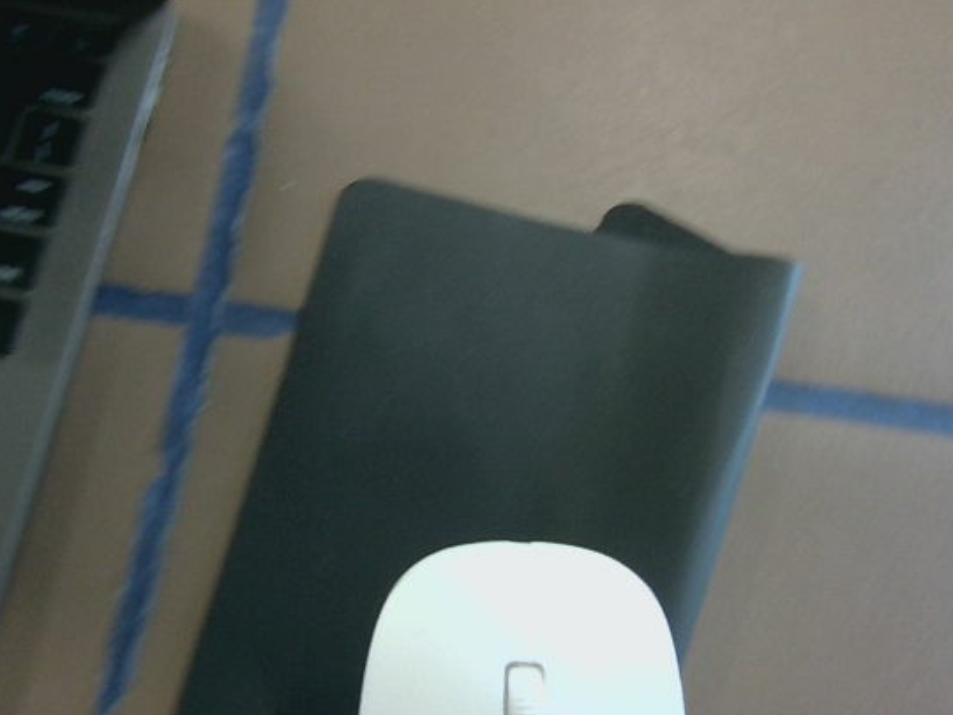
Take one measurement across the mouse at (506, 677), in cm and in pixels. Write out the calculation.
Actual span ≈ 5.4 cm
Opposite edges: (364, 677), (678, 677)
Span in pixels = 678 - 364 = 314 px
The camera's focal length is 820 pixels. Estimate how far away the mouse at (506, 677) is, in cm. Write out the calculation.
Depth = focal length × actual span / span in pixels = 820 × 5.4 / 314 = 14.1 cm
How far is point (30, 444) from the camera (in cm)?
21.7
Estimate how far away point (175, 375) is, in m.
0.23
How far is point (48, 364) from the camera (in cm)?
22.2
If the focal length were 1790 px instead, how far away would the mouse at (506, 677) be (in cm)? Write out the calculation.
Depth = focal length × actual span / span in pixels = 1790 × 5.4 / 314 = 30.8 cm
